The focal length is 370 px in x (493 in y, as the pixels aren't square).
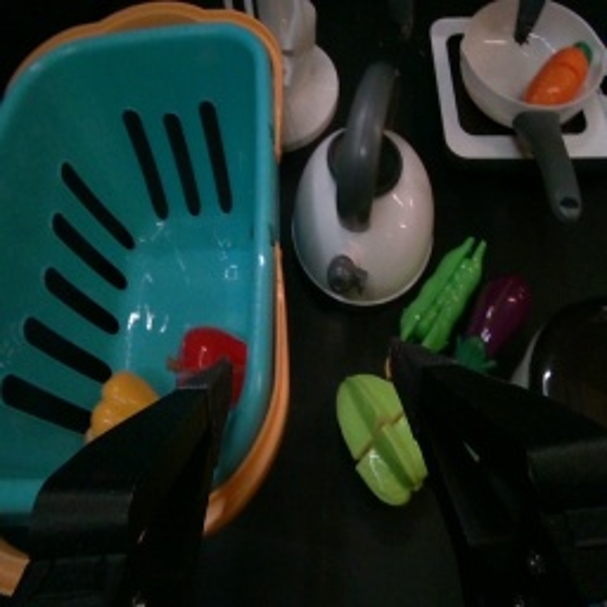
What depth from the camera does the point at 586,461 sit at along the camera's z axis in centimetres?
7.2

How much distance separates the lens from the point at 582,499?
2.82 inches

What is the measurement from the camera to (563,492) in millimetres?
71

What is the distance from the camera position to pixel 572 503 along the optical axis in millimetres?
72

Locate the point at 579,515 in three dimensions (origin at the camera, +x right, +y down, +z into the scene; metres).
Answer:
(0.053, 0.031, 0.072)

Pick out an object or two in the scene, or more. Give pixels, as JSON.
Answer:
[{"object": "slatted blue basket", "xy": [105, 181]}, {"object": "ridged yellow-green starfruit", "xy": [380, 439]}]

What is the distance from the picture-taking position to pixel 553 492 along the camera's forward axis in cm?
7.1

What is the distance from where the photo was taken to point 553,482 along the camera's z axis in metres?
0.071

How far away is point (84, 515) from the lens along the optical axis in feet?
0.226

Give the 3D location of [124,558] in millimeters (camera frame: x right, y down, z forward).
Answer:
(-34, 35, 68)

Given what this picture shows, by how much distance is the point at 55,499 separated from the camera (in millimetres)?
70

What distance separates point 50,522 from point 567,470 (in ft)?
0.325
